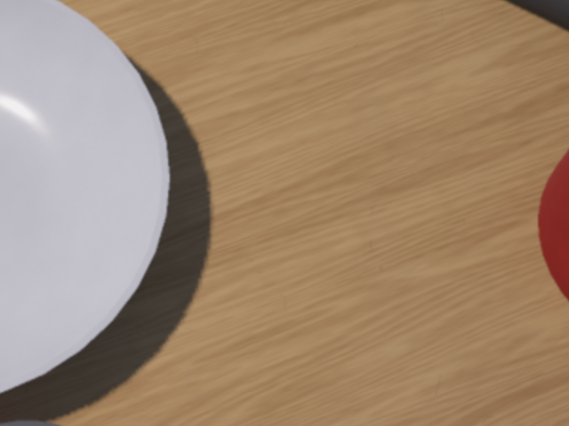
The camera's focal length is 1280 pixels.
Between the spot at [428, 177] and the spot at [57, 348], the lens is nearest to the spot at [57, 348].
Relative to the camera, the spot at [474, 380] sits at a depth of 55 centimeters.
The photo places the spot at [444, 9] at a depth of 62 centimeters.
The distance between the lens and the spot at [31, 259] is 54 centimeters.
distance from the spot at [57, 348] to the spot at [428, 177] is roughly 19 centimeters
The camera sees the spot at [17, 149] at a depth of 56 centimeters.
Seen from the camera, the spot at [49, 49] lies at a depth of 56 centimeters.
